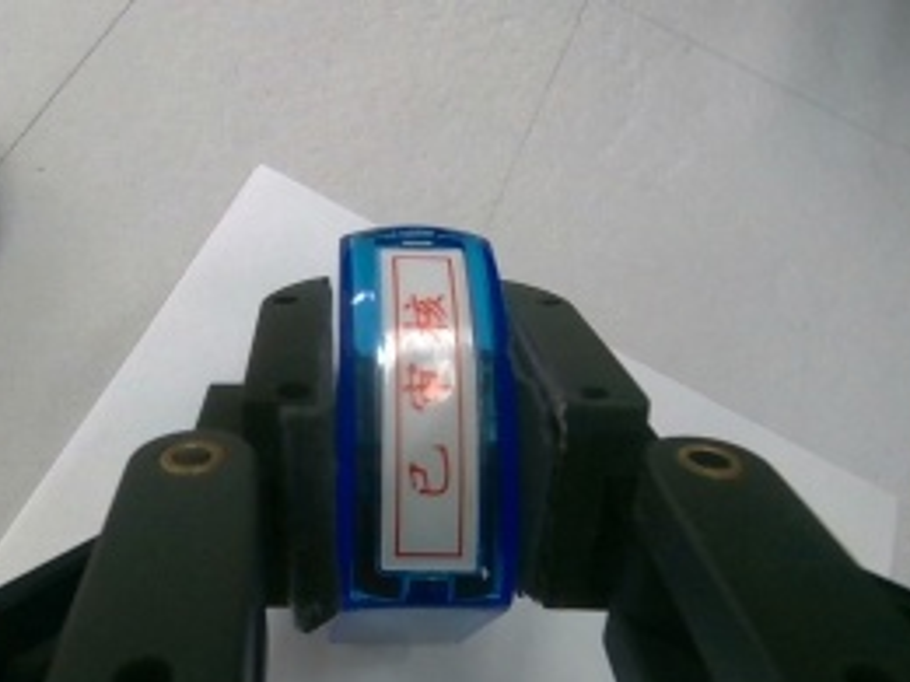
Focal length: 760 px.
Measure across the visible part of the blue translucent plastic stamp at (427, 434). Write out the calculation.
Real size ≈ 4.9 cm
Edge pixels: (427, 229), (427, 606)
Size in pixels = 606 - 229 = 377 px
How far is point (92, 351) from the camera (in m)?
0.136
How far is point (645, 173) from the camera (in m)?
0.176
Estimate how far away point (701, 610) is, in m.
0.063
